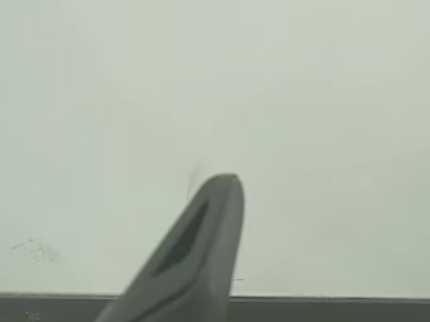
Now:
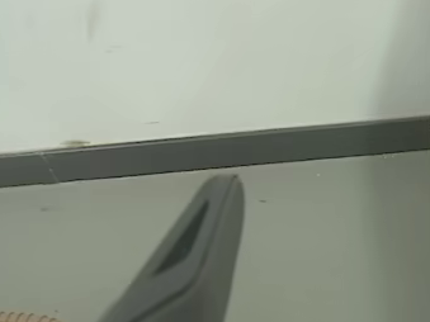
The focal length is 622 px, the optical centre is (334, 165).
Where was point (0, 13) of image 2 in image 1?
[106, 167]
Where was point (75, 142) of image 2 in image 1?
hidden
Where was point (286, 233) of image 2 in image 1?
out of view
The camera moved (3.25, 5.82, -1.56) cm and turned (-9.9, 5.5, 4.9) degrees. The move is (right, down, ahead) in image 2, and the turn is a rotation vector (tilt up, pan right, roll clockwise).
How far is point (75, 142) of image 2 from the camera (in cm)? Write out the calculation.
Same point in image 1: hidden, so can't triangulate
Depth by eye ≈ 61.5 cm
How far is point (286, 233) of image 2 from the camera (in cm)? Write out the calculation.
Same point in image 1: out of view, so can't triangulate
Depth by eye ≈ 59.1 cm
